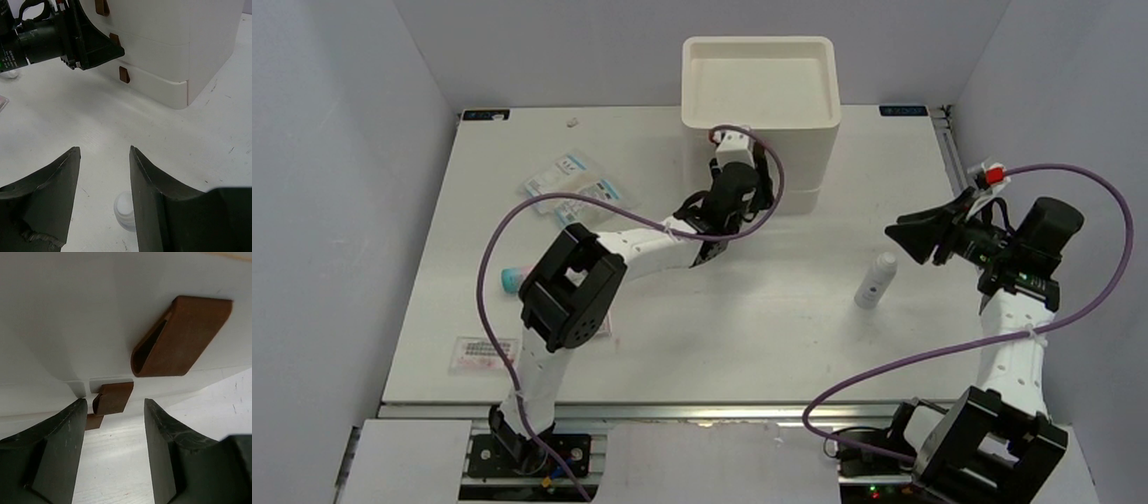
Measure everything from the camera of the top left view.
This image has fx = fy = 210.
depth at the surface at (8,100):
56.0 cm
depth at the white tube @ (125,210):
19.0 cm
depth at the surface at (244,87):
40.3 cm
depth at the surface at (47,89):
54.2 cm
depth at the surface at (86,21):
29.4 cm
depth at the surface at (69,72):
55.4 cm
